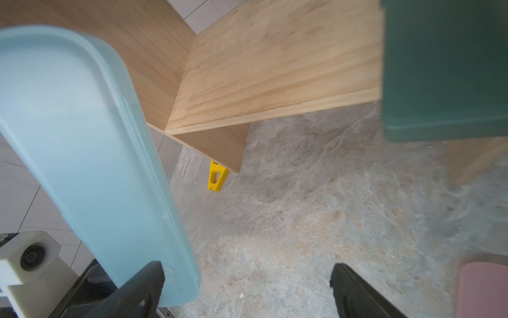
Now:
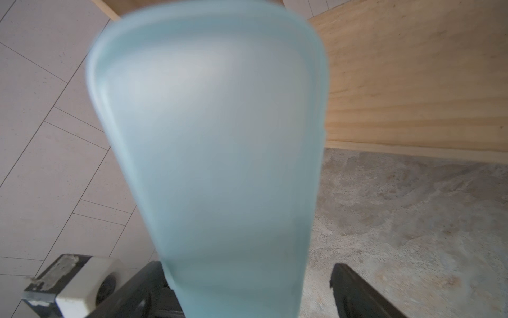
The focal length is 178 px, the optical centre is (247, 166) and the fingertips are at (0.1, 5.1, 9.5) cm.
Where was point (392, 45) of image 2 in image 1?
[245, 45]
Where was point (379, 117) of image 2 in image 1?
[236, 98]
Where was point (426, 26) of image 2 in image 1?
[261, 30]
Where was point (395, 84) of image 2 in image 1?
[245, 73]
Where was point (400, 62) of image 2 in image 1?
[248, 58]
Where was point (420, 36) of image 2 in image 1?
[258, 38]
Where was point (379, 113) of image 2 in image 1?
[236, 95]
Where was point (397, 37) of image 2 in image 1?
[248, 39]
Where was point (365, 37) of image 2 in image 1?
[233, 41]
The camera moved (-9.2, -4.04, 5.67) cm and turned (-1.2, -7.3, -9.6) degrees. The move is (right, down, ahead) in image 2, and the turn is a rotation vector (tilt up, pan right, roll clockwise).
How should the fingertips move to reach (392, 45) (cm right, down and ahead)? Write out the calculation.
In image 1: (245, 45)
Lens distortion: small
With the camera's turn undone = (245, 45) rotated by (1.2, 7.3, 9.6) degrees = (289, 41)
Shift in x = 289 - 392 = -103 px
Pixels from centre = 289 - 247 = 42 px
Depth = (focal length · move right - pixels from centre · move ahead) / shift = (178 · (-9.2) - 42 · 5.67) / (-103) = (-1637.6 - 238.14) / (-103) = -1875.74 / (-103) = 18.2 cm
Right of the camera ≈ 14.9 cm
Down from the camera ≈ -11.5 cm
Offset = (right, down, depth) - fingertips = (14.9, -11.5, 18.2) - (0.1, 5.1, 9.5) = (14.8, -16.6, 8.7) cm
Would the fingertips close on that exact spot? no
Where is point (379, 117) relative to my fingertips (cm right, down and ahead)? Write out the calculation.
In image 1: (236, 98)
Lens distortion: small
With the camera's turn undone = (236, 98) rotated by (1.2, 7.3, 9.6) degrees = (271, 94)
Shift in x = 271 - 379 = -108 px
Pixels from centre = 271 - 247 = 24 px
Depth = (focal length · move right - pixels from centre · move ahead) / shift = (178 · (-9.2) - 24 · 5.67) / (-108) = (-1637.6 - 136.08) / (-108) = -1773.68 / (-108) = 16.4 cm
Right of the camera ≈ 12.2 cm
Down from the camera ≈ -4.2 cm
Offset = (right, down, depth) - fingertips = (12.2, -4.2, 16.4) - (0.1, 5.1, 9.5) = (12.1, -9.3, 6.9) cm
Would the fingertips close on that exact spot? no
